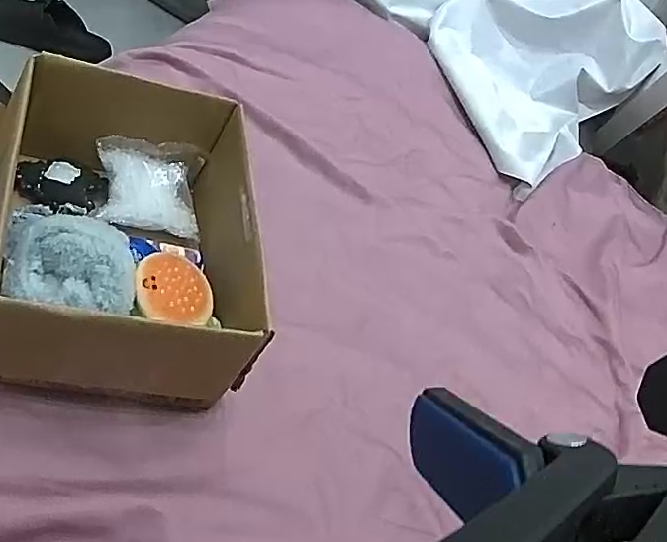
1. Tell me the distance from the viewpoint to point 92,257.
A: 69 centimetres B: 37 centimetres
B
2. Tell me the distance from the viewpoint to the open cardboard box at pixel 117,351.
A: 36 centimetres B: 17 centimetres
A
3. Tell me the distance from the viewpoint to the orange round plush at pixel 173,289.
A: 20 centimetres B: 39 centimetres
B
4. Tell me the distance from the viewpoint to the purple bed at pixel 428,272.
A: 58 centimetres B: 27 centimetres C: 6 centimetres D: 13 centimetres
A
